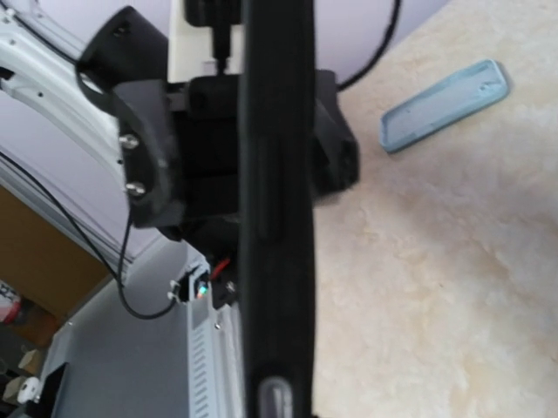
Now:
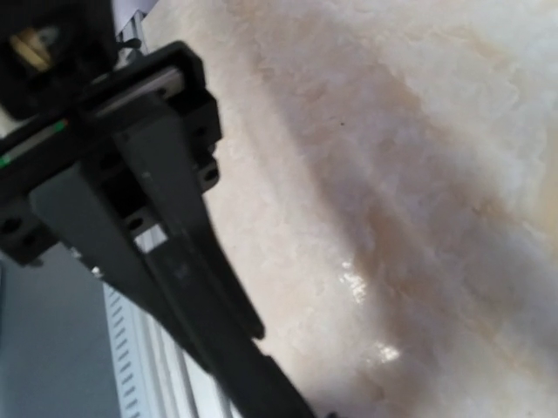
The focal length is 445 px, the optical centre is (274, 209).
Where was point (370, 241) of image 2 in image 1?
[463, 383]
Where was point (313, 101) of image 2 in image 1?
[415, 265]
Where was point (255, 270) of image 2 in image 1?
[354, 401]
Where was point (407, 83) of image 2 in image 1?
[498, 257]
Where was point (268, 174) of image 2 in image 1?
[371, 322]
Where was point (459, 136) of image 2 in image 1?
[541, 302]
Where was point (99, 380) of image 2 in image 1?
out of view
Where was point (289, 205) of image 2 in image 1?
[390, 349]
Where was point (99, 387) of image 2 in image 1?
out of view
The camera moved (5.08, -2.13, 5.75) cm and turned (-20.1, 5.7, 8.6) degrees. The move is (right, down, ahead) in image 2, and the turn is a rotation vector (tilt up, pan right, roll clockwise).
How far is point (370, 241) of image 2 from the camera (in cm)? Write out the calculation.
Match in image 1: (463, 383)
Lens distortion: too large to triangulate
Estimated depth ≈ 23.7 cm
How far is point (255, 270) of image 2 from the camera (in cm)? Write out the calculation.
Match in image 1: (354, 401)
Lens distortion: too large to triangulate
Estimated depth ≈ 28.7 cm
